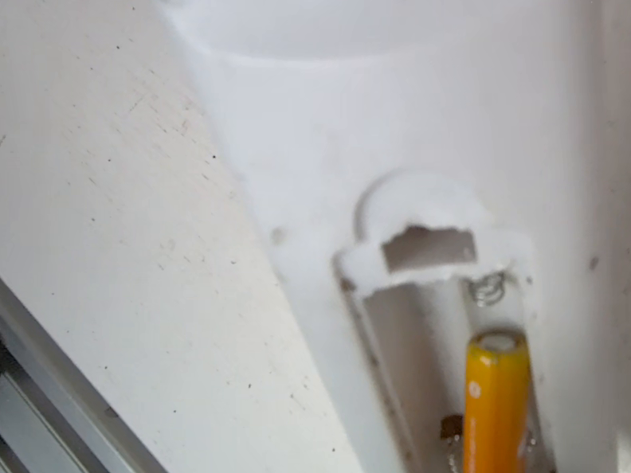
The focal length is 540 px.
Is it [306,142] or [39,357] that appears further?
[39,357]

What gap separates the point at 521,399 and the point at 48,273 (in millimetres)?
218

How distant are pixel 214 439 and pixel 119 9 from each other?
14.8cm

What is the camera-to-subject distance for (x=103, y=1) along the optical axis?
0.230 meters

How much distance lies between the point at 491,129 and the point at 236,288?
0.150 meters

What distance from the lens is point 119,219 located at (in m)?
0.229

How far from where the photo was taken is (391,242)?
0.073 meters

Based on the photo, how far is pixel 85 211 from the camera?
9.43 inches

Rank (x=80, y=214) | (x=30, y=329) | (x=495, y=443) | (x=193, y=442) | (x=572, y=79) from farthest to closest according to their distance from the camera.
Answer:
(x=30, y=329) > (x=80, y=214) > (x=193, y=442) > (x=495, y=443) > (x=572, y=79)

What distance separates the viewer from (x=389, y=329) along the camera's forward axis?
0.267 ft

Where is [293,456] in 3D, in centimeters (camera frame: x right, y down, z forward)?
(-0.5, 6.7, 18.7)

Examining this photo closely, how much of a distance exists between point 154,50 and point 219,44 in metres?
0.166

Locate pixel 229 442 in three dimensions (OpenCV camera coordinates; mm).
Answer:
(-26, 66, 202)

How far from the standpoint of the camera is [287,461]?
189 mm

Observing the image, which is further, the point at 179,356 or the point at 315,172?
the point at 179,356

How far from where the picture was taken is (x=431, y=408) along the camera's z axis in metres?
0.093

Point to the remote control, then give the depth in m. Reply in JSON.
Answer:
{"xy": [357, 9], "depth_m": 0.056}

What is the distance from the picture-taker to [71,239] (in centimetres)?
24.5
